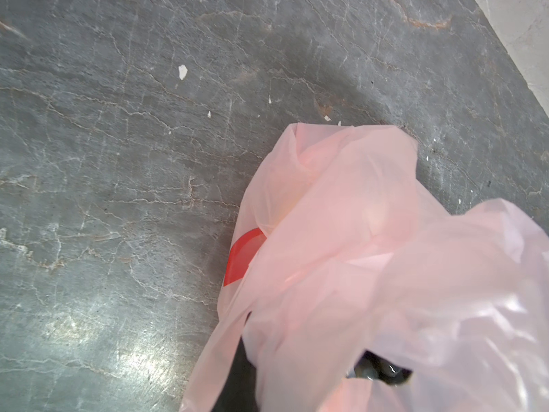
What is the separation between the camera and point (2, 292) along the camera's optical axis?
0.427 ft

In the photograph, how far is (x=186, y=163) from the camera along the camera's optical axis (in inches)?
6.64

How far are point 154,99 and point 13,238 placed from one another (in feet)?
0.39

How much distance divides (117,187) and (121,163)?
1.6cm

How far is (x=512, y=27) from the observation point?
1.073ft

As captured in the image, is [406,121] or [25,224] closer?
[25,224]

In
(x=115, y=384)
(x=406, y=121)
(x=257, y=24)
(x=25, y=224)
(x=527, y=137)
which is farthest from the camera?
(x=527, y=137)

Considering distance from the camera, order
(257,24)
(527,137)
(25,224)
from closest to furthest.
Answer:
(25,224) < (257,24) < (527,137)

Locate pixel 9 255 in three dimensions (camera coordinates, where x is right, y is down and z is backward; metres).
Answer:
(-0.159, 0.028, -0.131)

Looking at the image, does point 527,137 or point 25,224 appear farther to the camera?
point 527,137

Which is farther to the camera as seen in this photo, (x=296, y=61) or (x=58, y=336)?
(x=296, y=61)

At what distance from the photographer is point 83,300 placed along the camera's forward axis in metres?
0.15

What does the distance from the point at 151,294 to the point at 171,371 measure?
0.06 meters

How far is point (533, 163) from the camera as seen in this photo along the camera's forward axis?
0.36m

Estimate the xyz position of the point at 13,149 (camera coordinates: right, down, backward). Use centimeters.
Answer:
(-15.8, -3.2, -13.0)

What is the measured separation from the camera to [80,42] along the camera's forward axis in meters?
0.14

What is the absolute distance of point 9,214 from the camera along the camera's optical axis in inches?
5.12

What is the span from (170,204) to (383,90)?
0.766 ft

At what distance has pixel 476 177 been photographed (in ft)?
1.00

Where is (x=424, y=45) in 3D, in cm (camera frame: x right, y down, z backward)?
(17.2, -17.2, -26.7)

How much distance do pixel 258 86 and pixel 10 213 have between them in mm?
185

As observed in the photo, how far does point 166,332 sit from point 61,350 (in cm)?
6.1

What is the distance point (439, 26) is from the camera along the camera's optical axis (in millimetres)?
276
